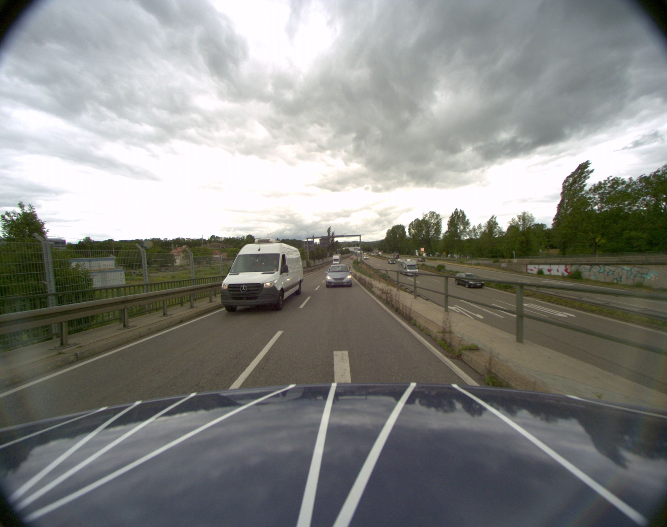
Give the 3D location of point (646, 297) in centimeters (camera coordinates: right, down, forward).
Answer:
(2944, 294, 2214)

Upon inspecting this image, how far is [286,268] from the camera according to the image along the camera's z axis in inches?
375

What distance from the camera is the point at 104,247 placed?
6493 millimetres

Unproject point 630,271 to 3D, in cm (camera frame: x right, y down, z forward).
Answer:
(3461, 60, 2742)

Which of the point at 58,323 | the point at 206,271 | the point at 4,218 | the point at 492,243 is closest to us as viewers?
the point at 58,323

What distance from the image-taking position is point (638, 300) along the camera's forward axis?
21141 mm

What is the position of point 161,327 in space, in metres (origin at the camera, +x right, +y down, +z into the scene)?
(-4.70, 1.67, 6.36)

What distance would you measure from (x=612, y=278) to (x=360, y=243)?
118 ft

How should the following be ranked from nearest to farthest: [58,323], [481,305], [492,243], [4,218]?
[58,323] → [4,218] → [481,305] → [492,243]

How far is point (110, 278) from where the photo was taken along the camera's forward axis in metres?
6.43

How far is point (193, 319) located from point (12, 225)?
533 cm

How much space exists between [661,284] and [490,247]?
5442cm

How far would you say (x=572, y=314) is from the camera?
1726 centimetres

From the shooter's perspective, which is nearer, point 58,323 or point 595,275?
point 58,323

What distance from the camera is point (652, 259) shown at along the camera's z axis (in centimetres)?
3029

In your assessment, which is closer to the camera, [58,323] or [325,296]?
[58,323]

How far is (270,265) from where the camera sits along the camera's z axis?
997 cm

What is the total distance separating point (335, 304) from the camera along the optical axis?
31.4 ft

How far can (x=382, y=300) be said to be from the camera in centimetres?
883

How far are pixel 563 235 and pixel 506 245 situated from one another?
76.2 feet

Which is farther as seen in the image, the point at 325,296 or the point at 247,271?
the point at 325,296

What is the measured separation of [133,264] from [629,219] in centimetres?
5024

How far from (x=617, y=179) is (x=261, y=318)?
5808 centimetres
